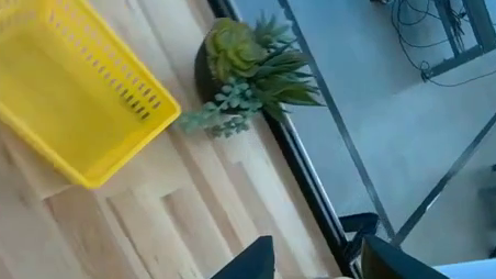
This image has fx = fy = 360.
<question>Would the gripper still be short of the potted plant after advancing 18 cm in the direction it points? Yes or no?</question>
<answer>yes</answer>
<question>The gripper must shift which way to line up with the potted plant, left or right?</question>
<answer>Left!</answer>
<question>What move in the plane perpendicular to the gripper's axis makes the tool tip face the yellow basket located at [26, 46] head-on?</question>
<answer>24.1 cm to the left and 6.5 cm up to line up with the yellow basket.</answer>
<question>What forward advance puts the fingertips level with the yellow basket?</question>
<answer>The yellow basket: 24.1 cm.</answer>
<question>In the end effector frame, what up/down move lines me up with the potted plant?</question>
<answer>Target offset 3.3 cm up.</answer>
